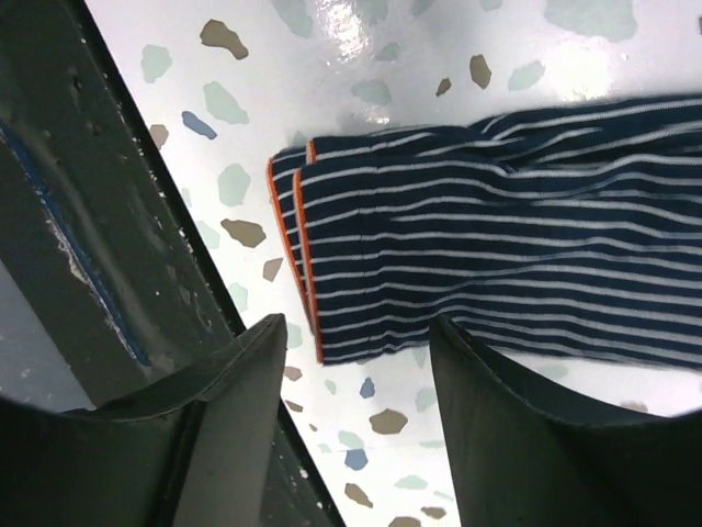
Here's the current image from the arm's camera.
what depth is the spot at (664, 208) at About 12.3 cm
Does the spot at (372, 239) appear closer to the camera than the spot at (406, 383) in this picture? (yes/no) Yes
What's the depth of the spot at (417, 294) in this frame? About 14.8 cm
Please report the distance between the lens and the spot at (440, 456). About 20.7 cm
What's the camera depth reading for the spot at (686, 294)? About 13.7 cm
